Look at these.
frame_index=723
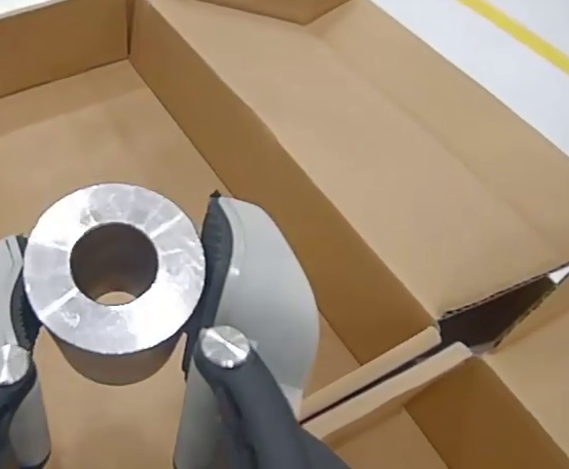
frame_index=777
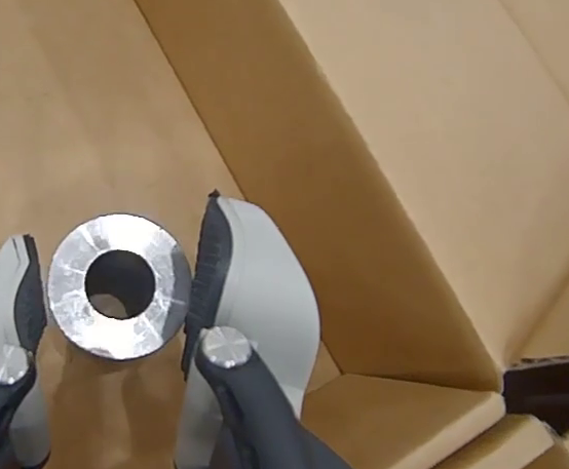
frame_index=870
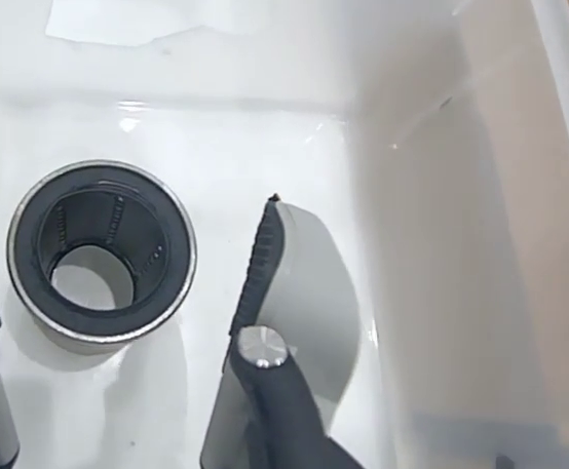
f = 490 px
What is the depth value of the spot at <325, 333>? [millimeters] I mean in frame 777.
190 mm
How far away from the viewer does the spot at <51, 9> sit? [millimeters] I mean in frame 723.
328 mm
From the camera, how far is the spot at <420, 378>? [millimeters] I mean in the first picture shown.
227 mm
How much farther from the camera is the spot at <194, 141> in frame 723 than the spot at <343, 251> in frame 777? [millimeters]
197 mm
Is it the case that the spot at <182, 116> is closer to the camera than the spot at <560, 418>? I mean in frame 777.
no
